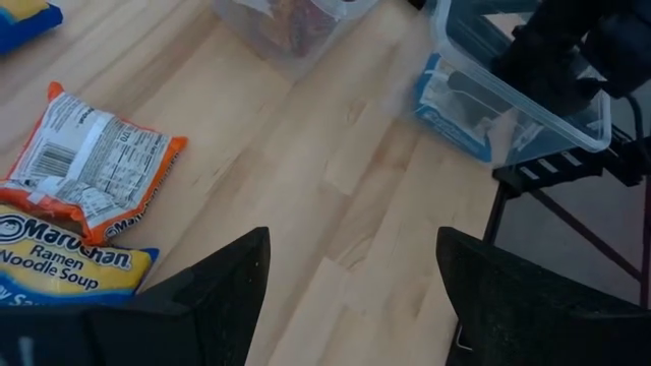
### Suppose the picture is rotated 180 degrees. Which side of the gripper would the orange packet at pixel (x=85, y=168) then be on, right or left?
right

### If y coordinates were measured upward from the bottom edge of the photo, which of the blue-and-yellow packet at pixel (x=60, y=270) or the orange packet at pixel (x=85, y=168) would have the larger y?
the orange packet

### Sliding the camera sideways to centre the orange packet at pixel (x=85, y=168), which way should it move, left or right?
left

### Ranking the objects by how close they appear to the image's bottom edge, closest first, does the blue-and-yellow packet at pixel (x=60, y=270) rank above the orange packet at pixel (x=85, y=168)?
yes

